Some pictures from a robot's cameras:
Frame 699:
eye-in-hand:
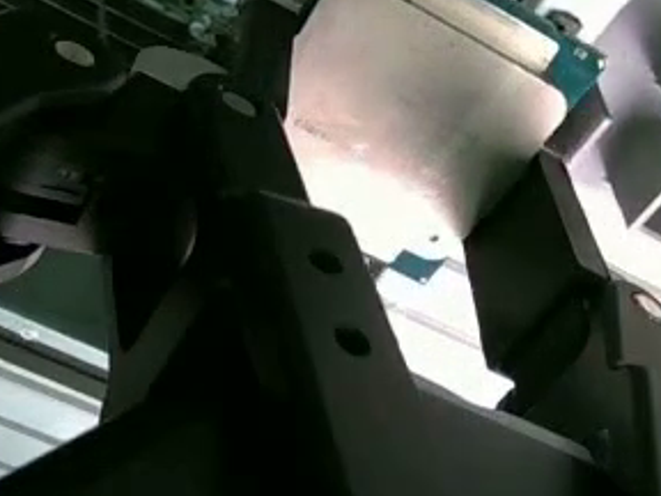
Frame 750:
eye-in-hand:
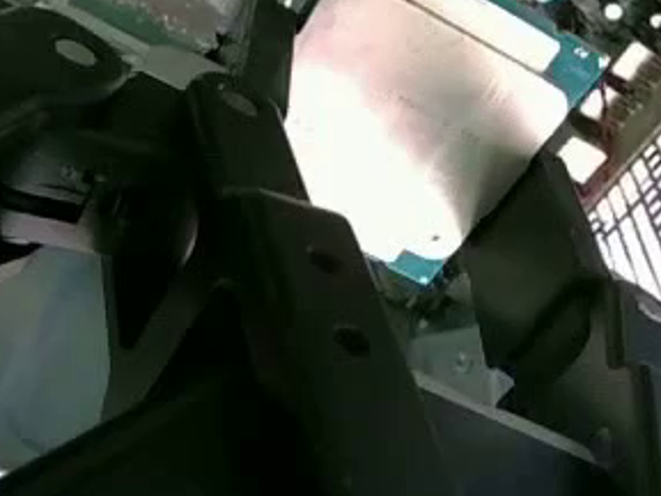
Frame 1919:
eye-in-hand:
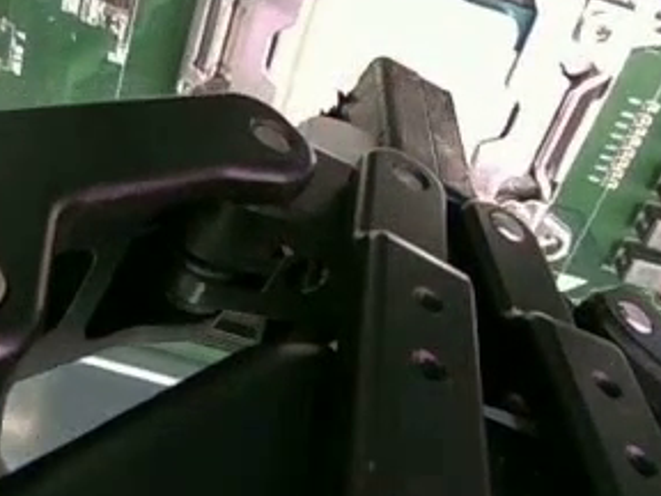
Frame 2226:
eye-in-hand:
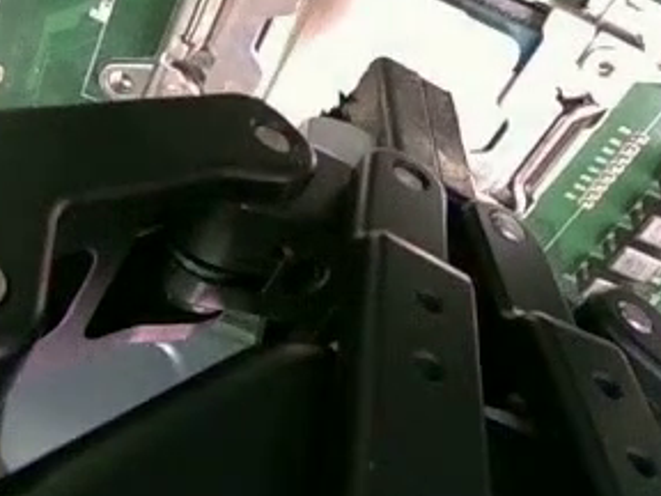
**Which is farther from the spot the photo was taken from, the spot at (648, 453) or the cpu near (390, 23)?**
cpu near (390, 23)

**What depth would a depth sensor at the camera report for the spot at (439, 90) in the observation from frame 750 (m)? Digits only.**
0.144

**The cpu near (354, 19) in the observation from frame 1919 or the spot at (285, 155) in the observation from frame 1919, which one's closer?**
spot at (285, 155) in the observation from frame 1919

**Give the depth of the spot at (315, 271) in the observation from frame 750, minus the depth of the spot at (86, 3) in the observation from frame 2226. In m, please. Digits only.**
-0.089

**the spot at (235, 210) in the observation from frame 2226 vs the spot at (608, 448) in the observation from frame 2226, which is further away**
spot at (235, 210) in the observation from frame 2226

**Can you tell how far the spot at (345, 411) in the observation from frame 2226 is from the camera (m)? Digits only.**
0.078

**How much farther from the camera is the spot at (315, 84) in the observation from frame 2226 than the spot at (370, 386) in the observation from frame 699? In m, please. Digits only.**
0.097

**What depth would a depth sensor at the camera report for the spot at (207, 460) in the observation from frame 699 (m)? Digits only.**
0.075

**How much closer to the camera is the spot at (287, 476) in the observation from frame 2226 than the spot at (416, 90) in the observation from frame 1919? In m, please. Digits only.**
0.079

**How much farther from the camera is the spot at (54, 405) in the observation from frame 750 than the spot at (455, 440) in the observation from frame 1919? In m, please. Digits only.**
0.187

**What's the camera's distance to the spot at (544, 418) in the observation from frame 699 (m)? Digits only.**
0.115

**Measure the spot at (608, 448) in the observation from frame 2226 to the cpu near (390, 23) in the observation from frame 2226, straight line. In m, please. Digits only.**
0.099

